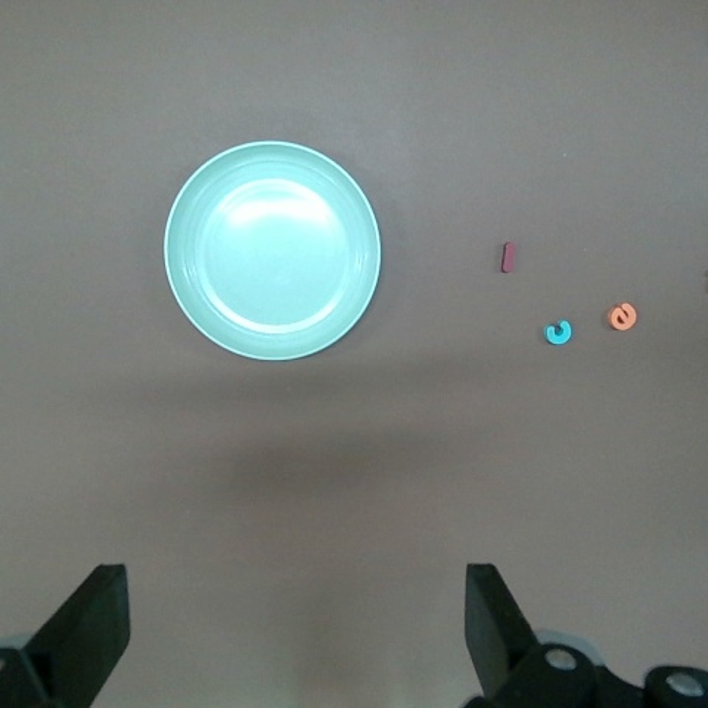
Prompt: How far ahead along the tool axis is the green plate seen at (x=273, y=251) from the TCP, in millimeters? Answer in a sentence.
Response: Depth-wise, along the approach, the green plate seen at (x=273, y=251) lies in front of the fingers by 390 mm.

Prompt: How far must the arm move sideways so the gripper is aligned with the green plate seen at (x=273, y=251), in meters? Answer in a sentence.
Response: I need to move sideways to line up with the green plate seen at (x=273, y=251), and the move is 0.049 m left.

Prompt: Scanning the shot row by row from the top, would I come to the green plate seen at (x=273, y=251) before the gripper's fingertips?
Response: Yes.

